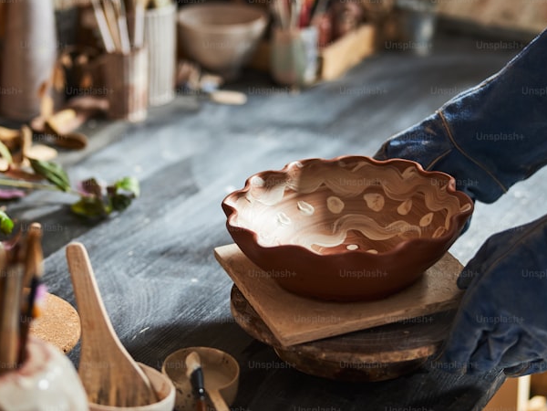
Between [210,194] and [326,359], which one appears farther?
[210,194]

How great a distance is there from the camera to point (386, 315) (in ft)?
3.53

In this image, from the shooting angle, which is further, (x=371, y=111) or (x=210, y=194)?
(x=371, y=111)

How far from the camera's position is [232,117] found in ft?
6.35

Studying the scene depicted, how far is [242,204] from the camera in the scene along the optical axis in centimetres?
117

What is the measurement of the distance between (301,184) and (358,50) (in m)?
1.09

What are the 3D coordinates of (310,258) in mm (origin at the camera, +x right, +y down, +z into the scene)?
(38, 55, 1044)

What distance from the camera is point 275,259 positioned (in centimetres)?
107

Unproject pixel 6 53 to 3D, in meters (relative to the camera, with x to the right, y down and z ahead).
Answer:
(-0.48, -0.27, 1.81)

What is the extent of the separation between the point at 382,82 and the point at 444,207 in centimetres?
101

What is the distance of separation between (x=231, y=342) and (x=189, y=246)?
0.88ft

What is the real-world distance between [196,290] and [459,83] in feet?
3.29

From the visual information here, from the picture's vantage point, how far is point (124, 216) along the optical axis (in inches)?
59.6

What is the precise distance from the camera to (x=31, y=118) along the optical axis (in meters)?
1.85

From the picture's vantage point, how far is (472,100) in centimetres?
128

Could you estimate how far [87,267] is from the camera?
39.2 inches

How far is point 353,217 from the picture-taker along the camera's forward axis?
124 centimetres

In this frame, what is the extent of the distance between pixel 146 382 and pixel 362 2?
4.92 feet

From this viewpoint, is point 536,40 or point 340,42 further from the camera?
point 340,42

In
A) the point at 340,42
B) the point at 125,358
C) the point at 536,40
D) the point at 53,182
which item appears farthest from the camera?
the point at 340,42

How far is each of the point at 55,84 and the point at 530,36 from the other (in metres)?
1.07

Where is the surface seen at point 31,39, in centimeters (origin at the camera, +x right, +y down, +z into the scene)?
(-43, -30, 180)

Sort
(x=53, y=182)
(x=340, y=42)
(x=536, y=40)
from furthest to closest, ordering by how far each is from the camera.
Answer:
(x=340, y=42) > (x=53, y=182) > (x=536, y=40)
